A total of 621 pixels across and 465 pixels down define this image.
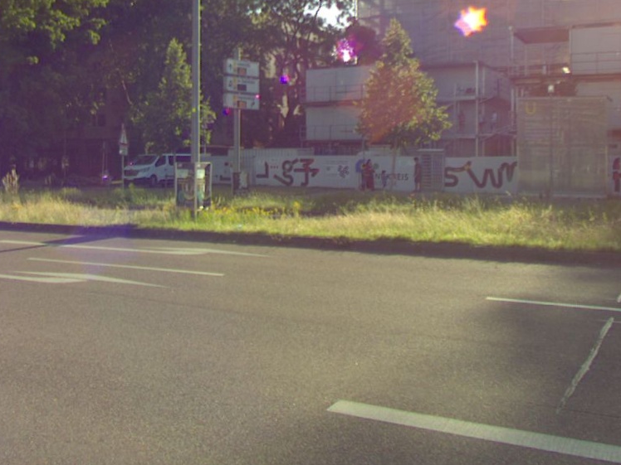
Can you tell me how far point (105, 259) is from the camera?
11.1m

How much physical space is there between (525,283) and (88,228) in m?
7.71

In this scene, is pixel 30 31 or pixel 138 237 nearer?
pixel 138 237

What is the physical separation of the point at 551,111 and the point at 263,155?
2767 cm

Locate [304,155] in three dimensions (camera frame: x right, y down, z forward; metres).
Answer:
(-0.54, -5.42, 60.90)

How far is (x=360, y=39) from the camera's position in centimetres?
7266

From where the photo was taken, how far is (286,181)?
175 feet

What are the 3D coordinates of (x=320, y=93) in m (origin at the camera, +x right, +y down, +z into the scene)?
(0.70, -10.22, 62.96)

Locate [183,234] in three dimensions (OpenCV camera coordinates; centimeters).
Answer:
(-209, 5, 1355)

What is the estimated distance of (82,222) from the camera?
50.2ft

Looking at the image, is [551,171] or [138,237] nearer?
[138,237]

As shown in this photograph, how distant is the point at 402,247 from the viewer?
12.1 meters

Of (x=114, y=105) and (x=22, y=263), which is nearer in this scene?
(x=22, y=263)

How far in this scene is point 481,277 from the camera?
396 inches

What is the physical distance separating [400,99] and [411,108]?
0.53 m

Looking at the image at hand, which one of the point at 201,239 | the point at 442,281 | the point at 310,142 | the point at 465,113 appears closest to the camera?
the point at 442,281

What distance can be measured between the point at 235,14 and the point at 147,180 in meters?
28.9

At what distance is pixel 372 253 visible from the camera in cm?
1195

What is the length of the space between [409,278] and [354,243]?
8.71 feet

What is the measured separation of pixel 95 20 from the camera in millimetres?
54026

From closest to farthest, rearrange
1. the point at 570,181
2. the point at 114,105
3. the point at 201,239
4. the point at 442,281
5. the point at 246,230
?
the point at 442,281, the point at 201,239, the point at 246,230, the point at 570,181, the point at 114,105

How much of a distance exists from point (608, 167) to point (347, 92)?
93.0 feet

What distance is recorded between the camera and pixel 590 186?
36.9 meters
